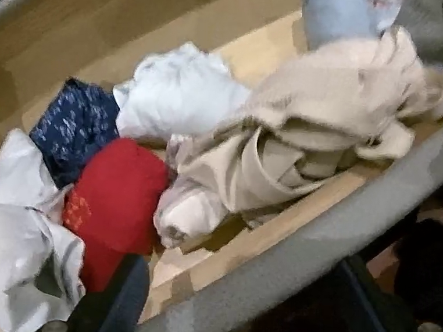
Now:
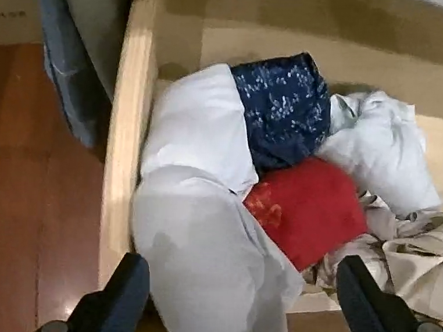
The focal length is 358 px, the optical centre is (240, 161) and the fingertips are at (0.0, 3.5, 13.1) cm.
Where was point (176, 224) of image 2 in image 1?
out of view
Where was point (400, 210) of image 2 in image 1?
[206, 132]
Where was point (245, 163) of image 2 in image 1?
[36, 184]
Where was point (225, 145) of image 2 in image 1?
[16, 180]
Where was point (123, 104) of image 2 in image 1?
out of view
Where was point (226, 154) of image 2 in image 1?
[17, 186]
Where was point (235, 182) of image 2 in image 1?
[30, 200]
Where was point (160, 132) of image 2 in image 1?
out of view
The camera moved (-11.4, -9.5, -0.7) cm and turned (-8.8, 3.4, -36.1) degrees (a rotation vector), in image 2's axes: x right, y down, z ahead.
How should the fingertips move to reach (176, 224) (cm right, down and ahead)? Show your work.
In image 1: out of view, so can't triangulate
Depth by eye ≈ 14.2 cm
Right of the camera = (x − centre x) × depth ÷ focal length = (176 − 240) × 14.2 ÷ 358 = -2.5 cm
Down from the camera = (y − centre y) × depth ÷ focal length = (224 − 161) × 14.2 ÷ 358 = 2.5 cm
Offset = (right, down, depth) − fingertips = (-2.5, 2.5, 14.2) − (0.0, 3.5, 13.1) = (-2.5, -1.0, 1.1) cm
Between the fingers? maybe
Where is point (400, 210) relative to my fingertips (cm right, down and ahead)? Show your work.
In image 1: (206, 132)
Lens distortion: too large to triangulate
Depth by eye ≈ 23.3 cm
Right of the camera ≈ 11.3 cm
Down from the camera ≈ 3.5 cm
Offset = (right, down, depth) − fingertips = (11.3, 3.5, 23.3) − (0.0, 3.5, 13.1) = (11.3, 0.0, 10.2) cm
Between the fingers? no
